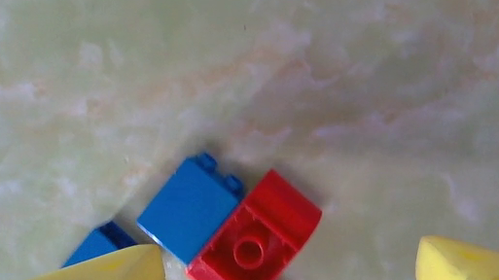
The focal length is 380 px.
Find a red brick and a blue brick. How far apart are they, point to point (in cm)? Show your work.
Red brick: pixel (255, 241), depth ≈ 16.1 cm
Blue brick: pixel (190, 206), depth ≈ 17.0 cm
Gap in the image plane ≈ 3.2 cm
Depth gap = 17.0 - 16.1 = 0.9 cm
Straight-line distance = √(gap in the image plane² + depth gap²) = √(3.2² + 0.9²) = 3.3 cm
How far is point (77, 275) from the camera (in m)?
0.074
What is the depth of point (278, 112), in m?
0.185
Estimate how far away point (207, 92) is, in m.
0.187
